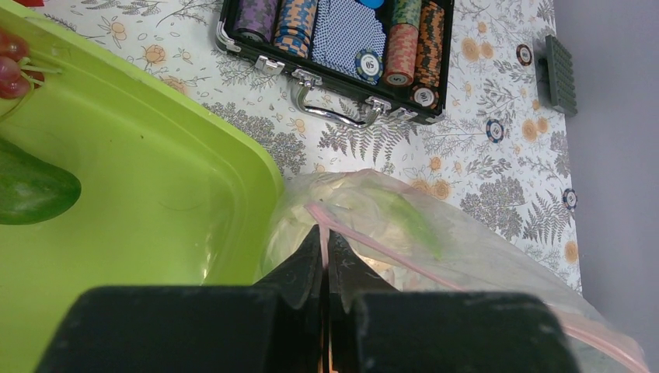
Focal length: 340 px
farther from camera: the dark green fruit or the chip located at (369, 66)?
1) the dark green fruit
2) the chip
2
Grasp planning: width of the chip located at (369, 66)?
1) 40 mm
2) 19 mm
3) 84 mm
1
